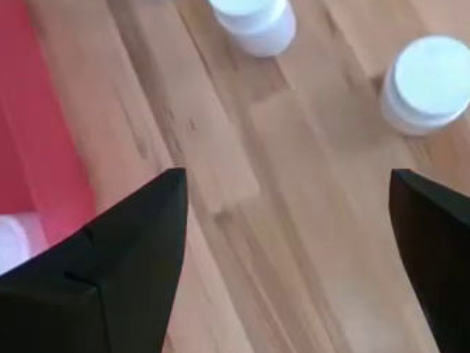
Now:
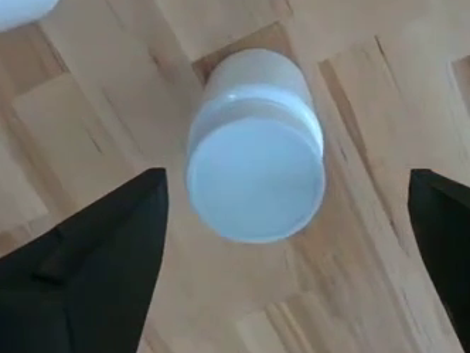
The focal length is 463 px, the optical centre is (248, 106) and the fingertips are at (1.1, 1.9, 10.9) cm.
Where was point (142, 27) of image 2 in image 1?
[338, 57]
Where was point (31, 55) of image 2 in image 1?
[267, 78]
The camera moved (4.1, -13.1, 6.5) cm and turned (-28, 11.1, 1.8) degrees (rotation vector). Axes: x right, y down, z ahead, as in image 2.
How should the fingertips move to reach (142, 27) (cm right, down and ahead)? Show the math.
In image 1: (338, 57)
Lens distortion: small
With the camera's turn undone = (338, 57) rotated by (28, -11.1, -1.8) degrees = (248, -205)
Parallax in y = -205 - 27 = -232 px
Pixels from centre = -205 - 106 = -311 px
Depth = (focal length × move down - pixels from centre × move ahead) / parallax = (463 × (-13.1) - (-311) × 6.5) / (-232) = (-6065.3 - (-2021.5)) / (-232) = -4043.8 / (-232) = 17.4 cm
Right of the camera = (x - centre x) × depth / focal length = (142 - 248) × 17.4 / 463 = -4.0 cm
Down from the camera = (y - centre y) × depth / focal length = (27 - 106) × 17.4 / 463 = -3.0 cm
Offset = (right, down, depth) - fingertips = (-4.0, -3.0, 17.4) - (1.1, 1.9, 10.9) = (-5.1, -4.9, 6.5) cm
Between the fingers? no
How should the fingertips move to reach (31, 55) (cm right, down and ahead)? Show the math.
In image 1: (267, 78)
Lens distortion: small
With the camera's turn undone = (267, 78) rotated by (28, -11.1, -1.8) degrees = (165, -179)
Parallax in y = -179 - 55 = -234 px
Pixels from centre = -179 - 106 = -285 px
Depth = (focal length × move down - pixels from centre × move ahead) / parallax = (463 × (-13.1) - (-285) × 6.5) / (-234) = (-6065.3 - (-1852.5)) / (-234) = -4212.8 / (-234) = 18.0 cm
Right of the camera = (x - centre x) × depth / focal length = (31 - 248) × 18.0 / 463 = -8.4 cm
Down from the camera = (y - centre y) × depth / focal length = (55 - 106) × 18.0 / 463 = -2.0 cm
Offset = (right, down, depth) - fingertips = (-8.4, -2.0, 18.0) - (1.1, 1.9, 10.9) = (-9.5, -3.9, 7.1) cm
Between the fingers? no
